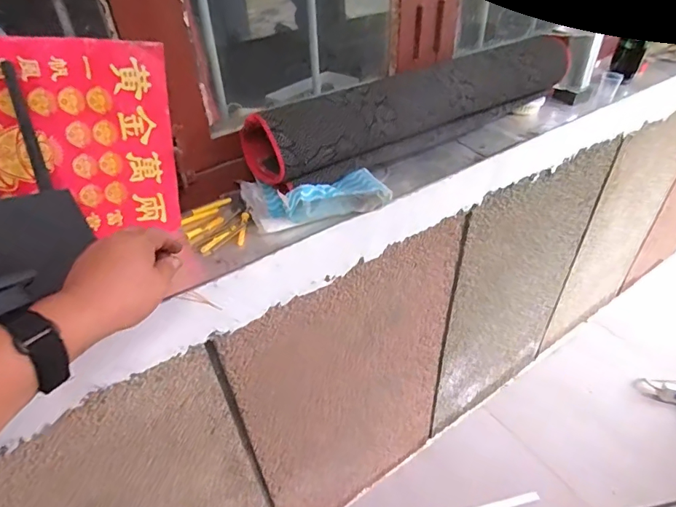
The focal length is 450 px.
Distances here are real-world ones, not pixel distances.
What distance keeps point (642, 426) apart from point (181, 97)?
57.09 inches

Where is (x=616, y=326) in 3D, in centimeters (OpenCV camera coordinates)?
(96.5, 25.4, 154.5)

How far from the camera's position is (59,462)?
0.557m

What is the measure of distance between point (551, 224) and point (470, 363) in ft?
1.358

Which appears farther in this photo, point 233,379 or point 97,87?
point 233,379

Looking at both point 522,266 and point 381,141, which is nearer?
point 381,141

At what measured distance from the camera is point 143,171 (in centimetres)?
55.7

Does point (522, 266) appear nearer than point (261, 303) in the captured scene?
No

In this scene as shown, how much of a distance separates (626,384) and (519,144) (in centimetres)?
102.9

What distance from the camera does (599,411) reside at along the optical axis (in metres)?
1.338

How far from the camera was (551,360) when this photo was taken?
1.492 metres

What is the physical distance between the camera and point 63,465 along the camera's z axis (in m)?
0.563

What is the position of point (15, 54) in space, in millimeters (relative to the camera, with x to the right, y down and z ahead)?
(-324, -200, 449)

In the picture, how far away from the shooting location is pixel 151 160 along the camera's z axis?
0.555 m

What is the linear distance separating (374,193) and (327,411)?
46.5 cm

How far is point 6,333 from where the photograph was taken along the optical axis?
1.033ft

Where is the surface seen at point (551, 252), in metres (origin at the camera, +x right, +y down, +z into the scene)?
(0.525, -0.003, 1.096)

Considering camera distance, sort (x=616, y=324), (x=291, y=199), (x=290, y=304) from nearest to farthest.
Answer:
1. (x=291, y=199)
2. (x=290, y=304)
3. (x=616, y=324)

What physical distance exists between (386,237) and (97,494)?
55.2 cm

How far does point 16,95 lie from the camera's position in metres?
0.454

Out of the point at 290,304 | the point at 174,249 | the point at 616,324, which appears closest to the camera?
the point at 174,249

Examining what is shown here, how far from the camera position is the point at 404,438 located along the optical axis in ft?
3.841

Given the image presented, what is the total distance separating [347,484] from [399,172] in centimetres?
81.1
